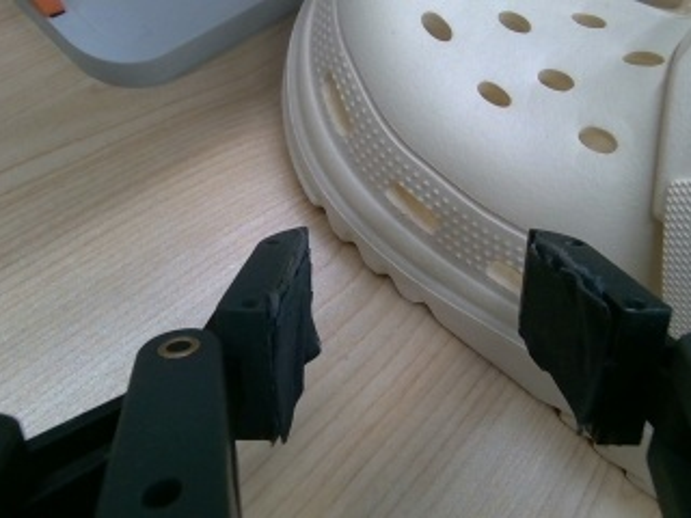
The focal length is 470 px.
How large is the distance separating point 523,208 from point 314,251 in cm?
7.2

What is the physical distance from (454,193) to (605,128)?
0.129ft

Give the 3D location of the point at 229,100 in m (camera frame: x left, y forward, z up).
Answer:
(0.042, 0.175, 0.058)

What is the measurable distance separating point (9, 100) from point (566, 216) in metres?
0.175

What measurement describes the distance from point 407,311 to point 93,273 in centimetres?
9.9

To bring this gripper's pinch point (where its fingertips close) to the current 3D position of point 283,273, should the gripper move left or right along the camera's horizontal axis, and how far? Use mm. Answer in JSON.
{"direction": "left", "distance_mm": 27}

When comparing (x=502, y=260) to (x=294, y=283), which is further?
(x=502, y=260)

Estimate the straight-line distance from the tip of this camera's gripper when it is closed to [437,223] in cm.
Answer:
2.7

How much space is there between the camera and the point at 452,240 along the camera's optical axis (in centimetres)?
13.2

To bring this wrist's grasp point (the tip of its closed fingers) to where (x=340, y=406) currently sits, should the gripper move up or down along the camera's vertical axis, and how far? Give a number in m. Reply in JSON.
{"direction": "down", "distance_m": 0.044}

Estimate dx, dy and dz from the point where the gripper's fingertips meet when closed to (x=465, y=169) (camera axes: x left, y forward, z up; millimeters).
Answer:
(-15, 10, 25)

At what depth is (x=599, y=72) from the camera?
11.6cm

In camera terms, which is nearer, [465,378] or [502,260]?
[502,260]

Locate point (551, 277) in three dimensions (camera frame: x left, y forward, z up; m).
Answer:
(-0.038, 0.084, -0.003)

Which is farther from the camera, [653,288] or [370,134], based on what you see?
[370,134]

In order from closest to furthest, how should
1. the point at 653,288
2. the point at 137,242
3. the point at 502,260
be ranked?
the point at 653,288 → the point at 502,260 → the point at 137,242

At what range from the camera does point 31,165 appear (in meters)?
0.152

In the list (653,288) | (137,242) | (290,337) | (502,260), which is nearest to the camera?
(290,337)

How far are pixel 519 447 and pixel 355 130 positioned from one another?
11.5 centimetres

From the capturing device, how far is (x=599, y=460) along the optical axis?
15.6 centimetres

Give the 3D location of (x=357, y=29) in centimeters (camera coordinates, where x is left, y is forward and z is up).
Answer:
(-0.3, 12.9, 6.3)

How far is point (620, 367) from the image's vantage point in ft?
0.228

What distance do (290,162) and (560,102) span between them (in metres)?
0.093

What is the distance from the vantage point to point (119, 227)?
0.151 meters

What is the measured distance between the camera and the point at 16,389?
0.131 m

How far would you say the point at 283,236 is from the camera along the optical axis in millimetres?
101

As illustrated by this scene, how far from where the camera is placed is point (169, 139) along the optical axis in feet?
0.541
